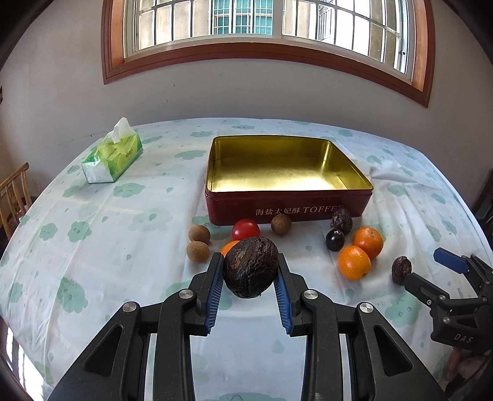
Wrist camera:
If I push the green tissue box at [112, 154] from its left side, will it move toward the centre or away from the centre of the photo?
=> toward the centre
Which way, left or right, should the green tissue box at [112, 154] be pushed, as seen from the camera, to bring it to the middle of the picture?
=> right
